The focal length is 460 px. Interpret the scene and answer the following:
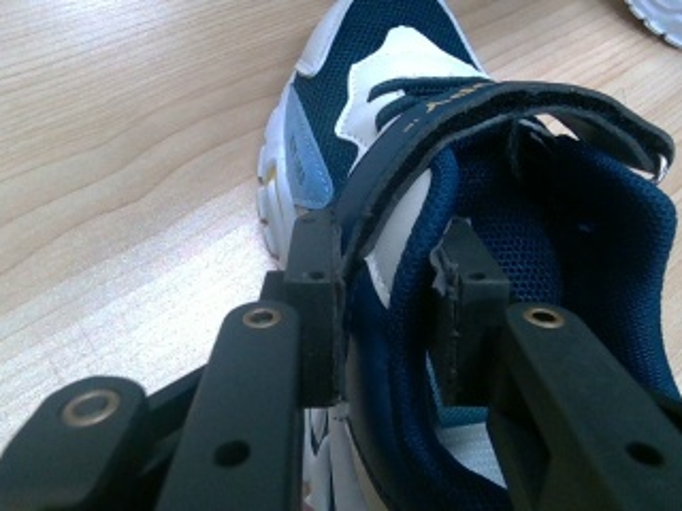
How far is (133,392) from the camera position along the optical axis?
0.061 m

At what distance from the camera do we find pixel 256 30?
0.702 feet

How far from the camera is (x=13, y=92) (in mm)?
177

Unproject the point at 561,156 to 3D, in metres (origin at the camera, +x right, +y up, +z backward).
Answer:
(0.048, 0.022, -0.100)

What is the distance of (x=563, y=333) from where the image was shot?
70 mm

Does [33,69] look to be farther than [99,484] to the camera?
Yes

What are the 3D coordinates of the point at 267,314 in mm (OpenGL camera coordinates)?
(-12, -10, -78)

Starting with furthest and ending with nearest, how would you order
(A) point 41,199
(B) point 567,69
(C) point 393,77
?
(B) point 567,69 → (A) point 41,199 → (C) point 393,77

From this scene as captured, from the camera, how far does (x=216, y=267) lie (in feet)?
0.549

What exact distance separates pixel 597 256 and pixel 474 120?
4.3 cm

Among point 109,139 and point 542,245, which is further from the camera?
point 109,139

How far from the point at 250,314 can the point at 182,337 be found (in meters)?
0.090

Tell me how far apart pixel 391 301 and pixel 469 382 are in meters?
0.020

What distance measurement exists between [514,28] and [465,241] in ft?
0.706

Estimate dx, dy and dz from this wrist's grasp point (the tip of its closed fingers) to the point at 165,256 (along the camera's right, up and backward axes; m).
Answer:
(-0.074, 0.002, -0.054)

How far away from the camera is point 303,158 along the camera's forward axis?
135 mm

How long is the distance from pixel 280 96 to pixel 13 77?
4.05 inches

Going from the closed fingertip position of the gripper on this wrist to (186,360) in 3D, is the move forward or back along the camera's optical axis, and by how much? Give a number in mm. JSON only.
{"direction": "forward", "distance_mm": 42}

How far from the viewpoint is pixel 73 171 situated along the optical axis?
6.70 inches

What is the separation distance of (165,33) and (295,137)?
10.2cm

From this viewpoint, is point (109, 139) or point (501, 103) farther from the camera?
point (109, 139)

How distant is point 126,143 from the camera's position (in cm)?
17.9

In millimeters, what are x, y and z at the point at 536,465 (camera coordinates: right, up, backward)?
(28, -30, -65)

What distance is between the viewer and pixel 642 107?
0.250 metres

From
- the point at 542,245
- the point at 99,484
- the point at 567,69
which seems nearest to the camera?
the point at 99,484

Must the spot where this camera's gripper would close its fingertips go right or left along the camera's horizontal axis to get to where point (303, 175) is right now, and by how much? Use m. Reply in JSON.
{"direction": "left", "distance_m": 0.022}

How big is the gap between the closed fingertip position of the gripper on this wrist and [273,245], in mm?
69
